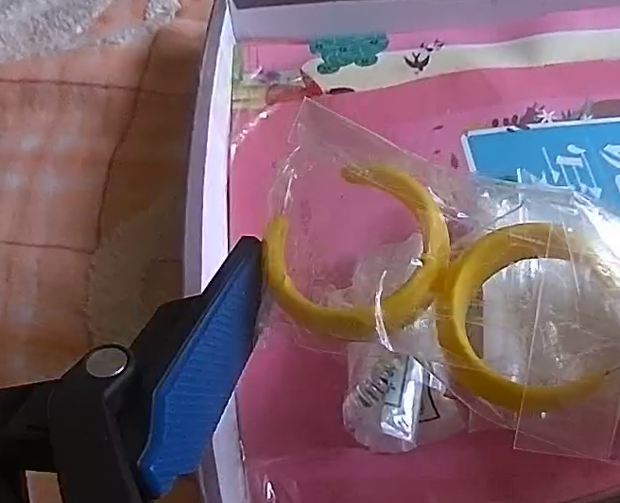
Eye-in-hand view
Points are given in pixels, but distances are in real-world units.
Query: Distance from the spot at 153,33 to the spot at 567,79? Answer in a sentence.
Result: The spot at 153,33 lies at a distance from the spot at 567,79 of about 20.3 centimetres.
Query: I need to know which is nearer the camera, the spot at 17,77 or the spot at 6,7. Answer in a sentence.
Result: Of the spot at 17,77 and the spot at 6,7, nearest the camera position is the spot at 17,77.
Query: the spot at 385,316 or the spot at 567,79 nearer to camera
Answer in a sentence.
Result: Comparing the spot at 385,316 and the spot at 567,79, the smaller distance from the camera belongs to the spot at 385,316.
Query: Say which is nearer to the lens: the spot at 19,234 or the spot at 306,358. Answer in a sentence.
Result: Comparing the spot at 19,234 and the spot at 306,358, the smaller distance from the camera belongs to the spot at 306,358.
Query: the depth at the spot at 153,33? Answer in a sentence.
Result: In this image, the depth of the spot at 153,33 is roughly 26.9 centimetres.
